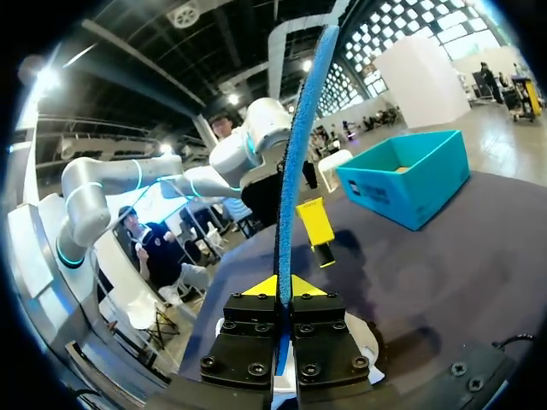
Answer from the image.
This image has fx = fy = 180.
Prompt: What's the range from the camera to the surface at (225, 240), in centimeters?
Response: 448.7 centimeters

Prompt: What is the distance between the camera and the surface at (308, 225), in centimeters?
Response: 16.3 centimeters

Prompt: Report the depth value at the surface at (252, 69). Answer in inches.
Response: 192.5 inches

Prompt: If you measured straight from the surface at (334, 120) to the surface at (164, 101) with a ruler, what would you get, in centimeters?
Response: 639.1 centimeters

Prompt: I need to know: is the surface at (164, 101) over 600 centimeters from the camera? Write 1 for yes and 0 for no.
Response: 0

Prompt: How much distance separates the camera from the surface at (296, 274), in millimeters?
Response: 439 millimeters

